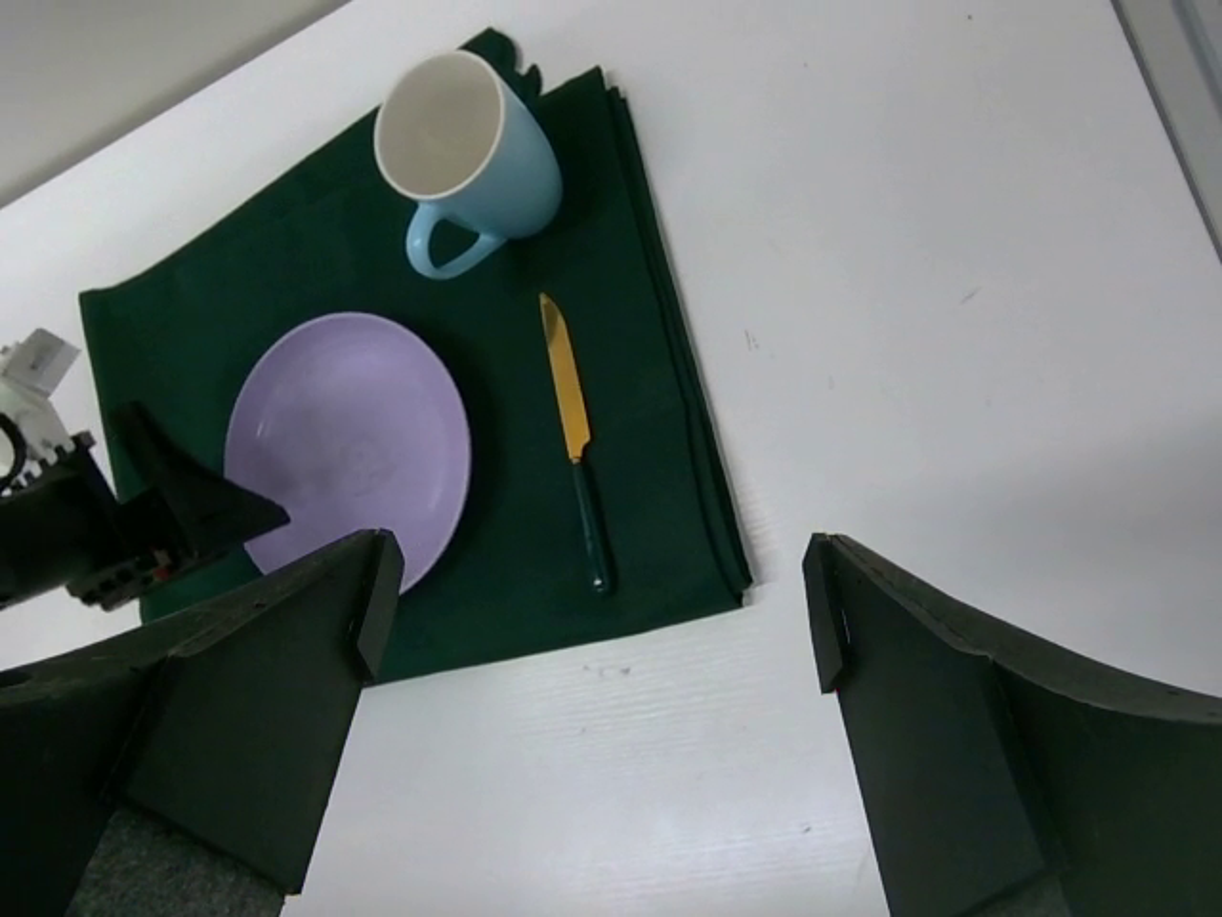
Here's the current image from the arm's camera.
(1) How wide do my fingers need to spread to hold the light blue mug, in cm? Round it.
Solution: Approximately 9 cm.
